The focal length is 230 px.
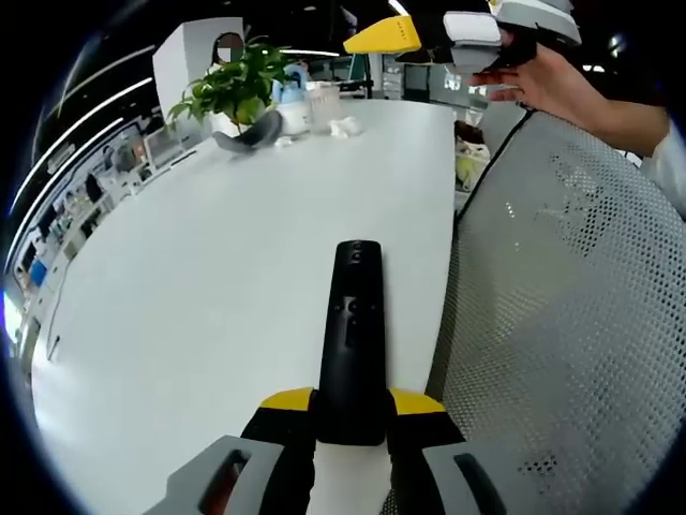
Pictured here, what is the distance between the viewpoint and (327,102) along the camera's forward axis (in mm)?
401

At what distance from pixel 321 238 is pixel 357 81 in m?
1.581

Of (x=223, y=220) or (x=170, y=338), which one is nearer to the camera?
(x=170, y=338)

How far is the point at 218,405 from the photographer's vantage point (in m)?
0.115

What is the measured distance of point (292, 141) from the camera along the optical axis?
452 mm

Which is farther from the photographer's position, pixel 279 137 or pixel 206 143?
pixel 206 143

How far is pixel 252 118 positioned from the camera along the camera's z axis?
433 mm

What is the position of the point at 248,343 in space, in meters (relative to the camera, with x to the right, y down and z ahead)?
(-0.077, 0.048, 0.145)

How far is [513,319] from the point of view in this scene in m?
0.117

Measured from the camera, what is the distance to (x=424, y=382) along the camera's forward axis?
12.3 centimetres

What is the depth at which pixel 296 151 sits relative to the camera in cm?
39.6

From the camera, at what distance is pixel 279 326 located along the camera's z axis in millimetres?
154

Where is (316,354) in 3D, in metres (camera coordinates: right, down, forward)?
(-0.025, 0.050, 0.139)

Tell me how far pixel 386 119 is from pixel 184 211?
60.4 centimetres

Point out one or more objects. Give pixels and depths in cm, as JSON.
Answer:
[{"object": "white table", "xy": [193, 279], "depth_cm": 19.0}]

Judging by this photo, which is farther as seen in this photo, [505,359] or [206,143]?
[206,143]

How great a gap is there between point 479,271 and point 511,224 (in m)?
0.048
